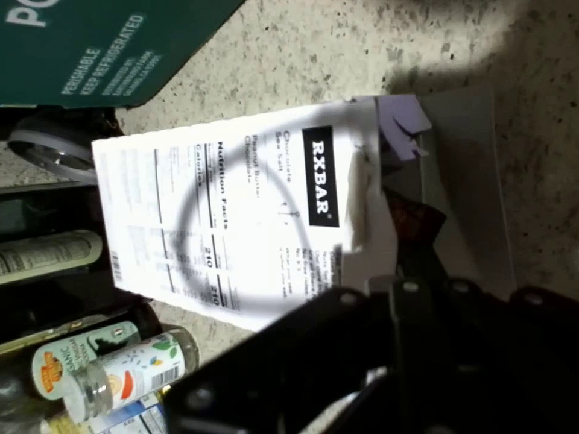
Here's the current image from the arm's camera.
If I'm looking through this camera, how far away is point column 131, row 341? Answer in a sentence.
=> Point column 131, row 341 sits about 17.9 inches away.
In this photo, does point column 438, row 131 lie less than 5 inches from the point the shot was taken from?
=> Nope.
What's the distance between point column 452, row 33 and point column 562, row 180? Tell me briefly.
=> Roughly 3.4 inches.
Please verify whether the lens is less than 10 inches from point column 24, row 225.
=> Nope.
